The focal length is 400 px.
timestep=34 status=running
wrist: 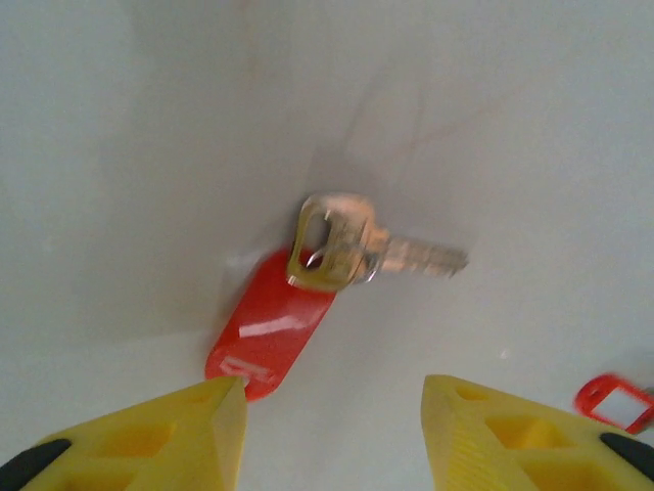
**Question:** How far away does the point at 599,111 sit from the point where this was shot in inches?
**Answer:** 4.0 inches

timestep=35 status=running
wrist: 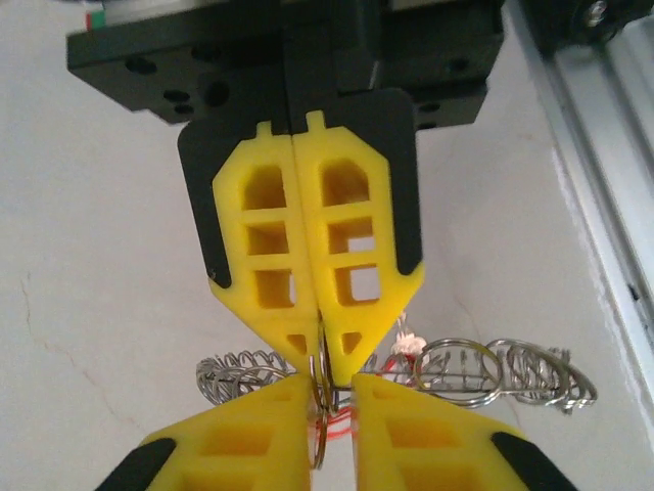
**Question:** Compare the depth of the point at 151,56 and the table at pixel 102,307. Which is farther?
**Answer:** The table at pixel 102,307

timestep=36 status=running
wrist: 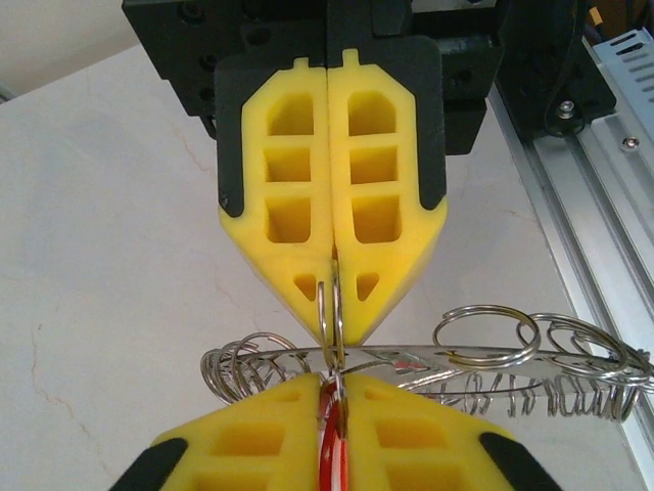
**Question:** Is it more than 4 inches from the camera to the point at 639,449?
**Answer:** Yes

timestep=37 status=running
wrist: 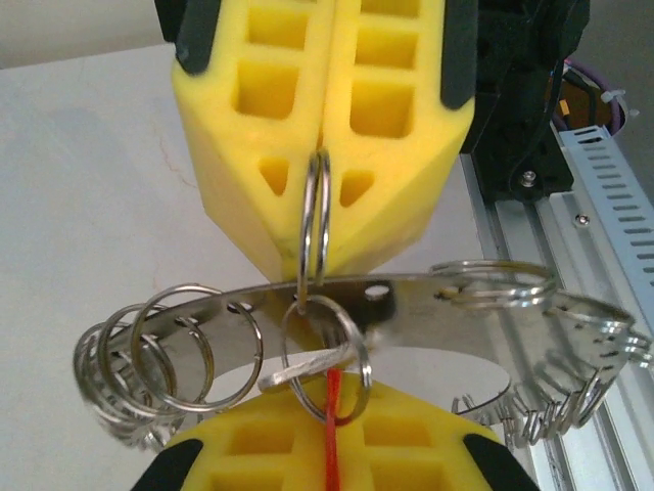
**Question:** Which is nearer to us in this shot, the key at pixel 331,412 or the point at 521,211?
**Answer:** The key at pixel 331,412

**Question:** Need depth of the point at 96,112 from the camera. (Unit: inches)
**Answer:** 19.7 inches

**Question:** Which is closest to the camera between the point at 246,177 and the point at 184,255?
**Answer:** The point at 246,177

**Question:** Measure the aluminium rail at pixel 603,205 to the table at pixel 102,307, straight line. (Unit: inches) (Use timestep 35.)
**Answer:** 15.4 inches

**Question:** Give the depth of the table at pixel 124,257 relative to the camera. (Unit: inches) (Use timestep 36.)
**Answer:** 16.1 inches

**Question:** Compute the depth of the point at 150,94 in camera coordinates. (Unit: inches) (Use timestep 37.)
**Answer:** 19.9 inches

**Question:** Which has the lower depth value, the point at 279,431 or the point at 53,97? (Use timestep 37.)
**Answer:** The point at 279,431

